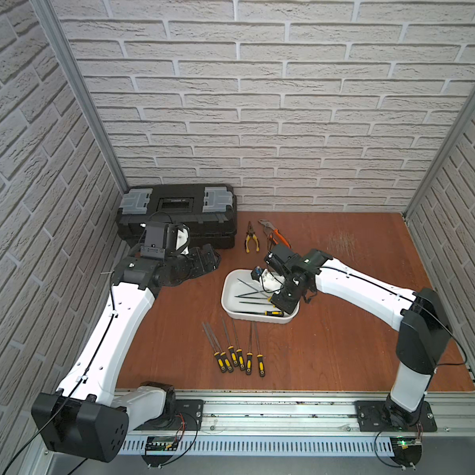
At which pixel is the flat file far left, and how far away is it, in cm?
(218, 356), 84.8 cm
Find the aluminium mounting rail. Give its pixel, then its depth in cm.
(228, 416), 76.8 cm
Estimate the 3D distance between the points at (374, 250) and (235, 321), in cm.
60.5
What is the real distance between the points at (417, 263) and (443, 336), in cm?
64.0
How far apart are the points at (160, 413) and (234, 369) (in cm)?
25.0
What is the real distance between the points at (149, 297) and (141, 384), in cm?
29.3
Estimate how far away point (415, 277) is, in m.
1.037
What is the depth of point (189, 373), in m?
0.826
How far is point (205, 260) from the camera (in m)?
0.684
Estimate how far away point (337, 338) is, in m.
0.897
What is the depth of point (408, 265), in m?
1.069
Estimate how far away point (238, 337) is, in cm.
89.2
